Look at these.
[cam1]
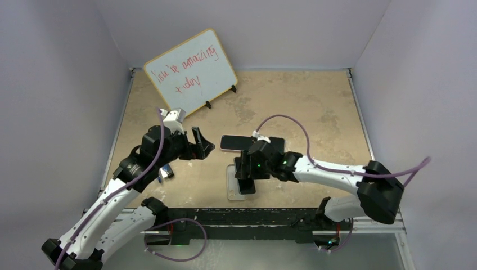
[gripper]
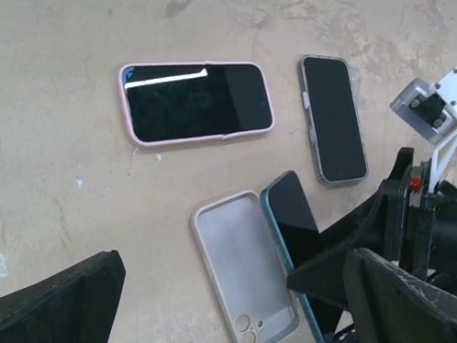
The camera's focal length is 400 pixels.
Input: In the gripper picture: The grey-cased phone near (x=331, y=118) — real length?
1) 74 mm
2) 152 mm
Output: 2)
